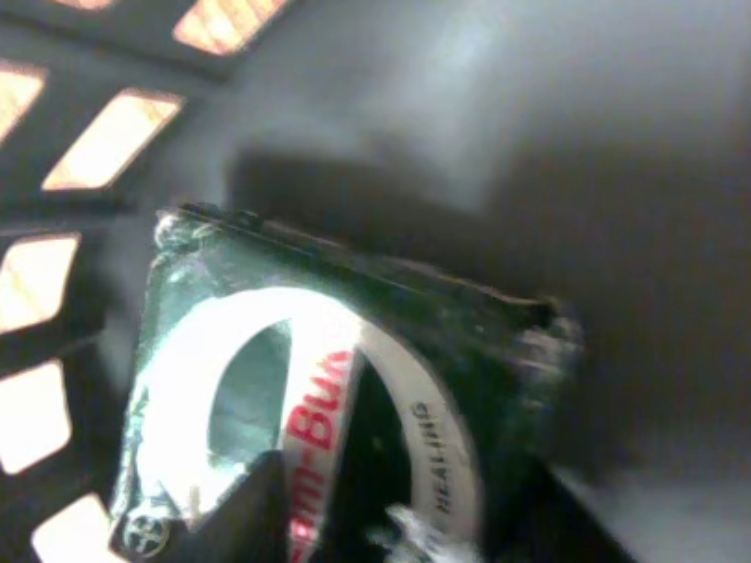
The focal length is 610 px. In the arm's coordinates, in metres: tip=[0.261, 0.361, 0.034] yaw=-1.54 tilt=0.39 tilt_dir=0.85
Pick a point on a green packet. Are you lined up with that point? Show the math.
Green packet: pixel (331, 355)
Where the gripper would land: (381, 488)
Error right in the image ≈ -0.003 m
Error up in the image ≈ 0.025 m
Image right, in the arm's axes = (cos(yaw), sin(yaw)) = (cos(-1.54), sin(-1.54)) = (0.031, -1.000)
Image up, in the arm's axes = (-sin(yaw), cos(yaw)) = (1.000, 0.031)
Move = error right × image right + error up × image up = -0.003 × (0.031, -1.000) + 0.025 × (1.000, 0.031) = (0.025, 0.004) m
New position = tip + move = (0.261, 0.361) + (0.025, 0.004) = (0.286, 0.365) m
Distance to move = √(0.025² + 0.004²) = 0.025 m
Lined up (within 0.02 m)? 0.025 ≥ 0.02, so no
